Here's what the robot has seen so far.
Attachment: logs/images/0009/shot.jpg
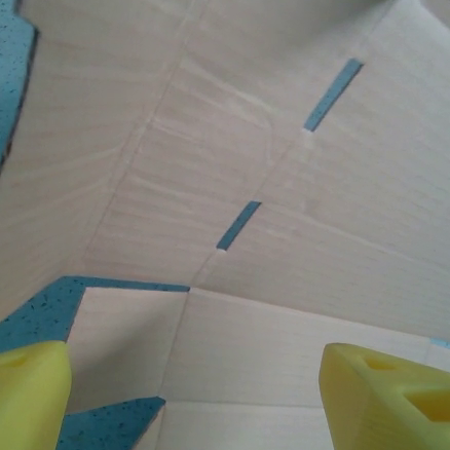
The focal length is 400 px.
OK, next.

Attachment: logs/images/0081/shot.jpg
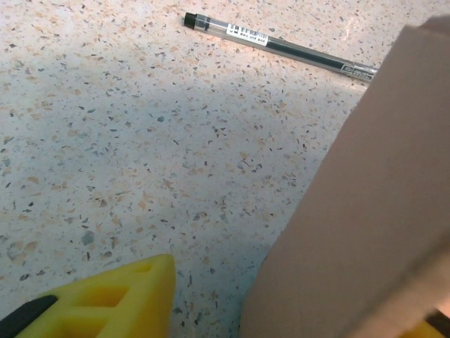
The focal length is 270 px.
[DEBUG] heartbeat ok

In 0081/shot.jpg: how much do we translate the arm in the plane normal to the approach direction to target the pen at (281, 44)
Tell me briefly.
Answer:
32 millimetres right and 65 millimetres up, then it's aligned.
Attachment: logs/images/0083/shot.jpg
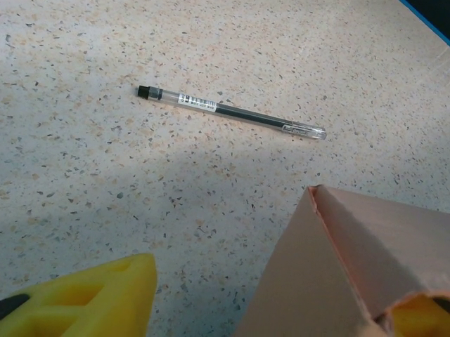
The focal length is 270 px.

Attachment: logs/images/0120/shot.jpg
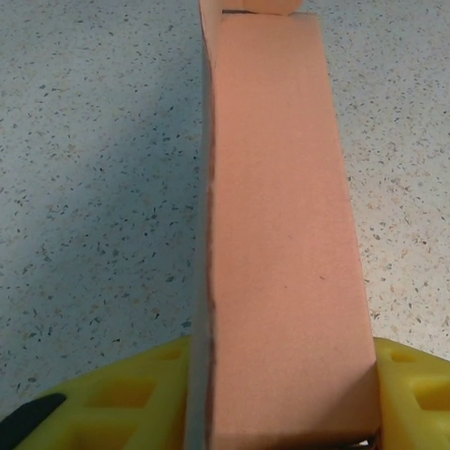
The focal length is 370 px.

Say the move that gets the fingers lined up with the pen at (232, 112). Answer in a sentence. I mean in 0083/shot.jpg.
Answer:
The move is 2 millimetres right and 19 millimetres up.
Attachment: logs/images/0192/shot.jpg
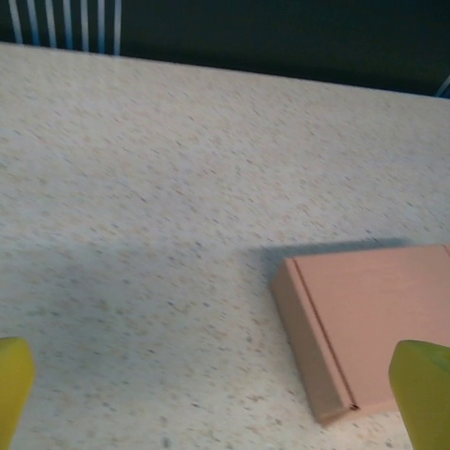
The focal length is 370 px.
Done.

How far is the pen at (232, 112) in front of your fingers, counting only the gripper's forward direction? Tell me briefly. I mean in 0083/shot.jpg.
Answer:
124 millimetres along the approach axis.
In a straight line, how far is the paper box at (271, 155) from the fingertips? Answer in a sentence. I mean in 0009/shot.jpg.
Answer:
It's 54 millimetres.
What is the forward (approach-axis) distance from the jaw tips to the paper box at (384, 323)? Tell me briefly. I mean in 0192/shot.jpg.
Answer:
Roughly 118 millimetres.
